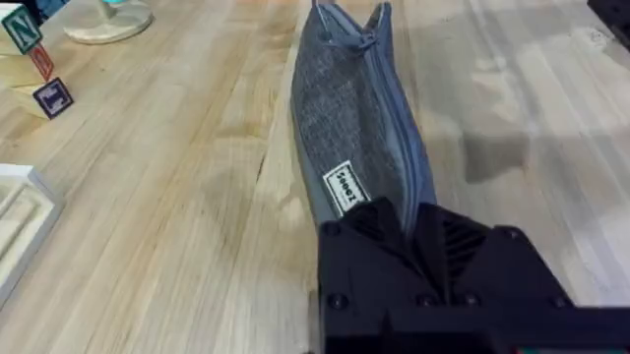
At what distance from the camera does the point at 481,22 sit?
448mm

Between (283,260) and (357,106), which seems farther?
(283,260)

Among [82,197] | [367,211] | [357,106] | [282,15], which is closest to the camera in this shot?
[367,211]

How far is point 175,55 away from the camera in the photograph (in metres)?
0.40

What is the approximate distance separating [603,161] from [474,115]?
0.348ft

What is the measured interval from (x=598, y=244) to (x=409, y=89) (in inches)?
7.91

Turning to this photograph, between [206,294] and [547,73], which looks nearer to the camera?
[206,294]

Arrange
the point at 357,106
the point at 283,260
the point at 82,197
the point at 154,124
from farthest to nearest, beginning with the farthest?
the point at 154,124
the point at 82,197
the point at 283,260
the point at 357,106

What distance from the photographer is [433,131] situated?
1.041 ft

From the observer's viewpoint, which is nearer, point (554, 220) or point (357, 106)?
point (357, 106)

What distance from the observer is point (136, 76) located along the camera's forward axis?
0.37 m

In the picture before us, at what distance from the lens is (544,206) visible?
0.27 metres

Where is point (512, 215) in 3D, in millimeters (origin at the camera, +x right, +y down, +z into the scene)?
(144, 25, 259)

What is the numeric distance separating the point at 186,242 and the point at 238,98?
0.525 feet

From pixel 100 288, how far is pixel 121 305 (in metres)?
0.02

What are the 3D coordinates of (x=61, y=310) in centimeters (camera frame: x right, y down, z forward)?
(-15.1, 7.8, 21.5)

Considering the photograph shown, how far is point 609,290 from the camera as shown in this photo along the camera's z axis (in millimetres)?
223

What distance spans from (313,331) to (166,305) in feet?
0.30

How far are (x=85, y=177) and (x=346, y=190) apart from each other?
0.21 meters

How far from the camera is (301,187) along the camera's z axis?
10.89 inches

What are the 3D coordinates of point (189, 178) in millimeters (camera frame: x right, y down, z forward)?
(-97, -2, 282)

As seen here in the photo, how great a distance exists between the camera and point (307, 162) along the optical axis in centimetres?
23.5

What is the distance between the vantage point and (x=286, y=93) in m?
0.35
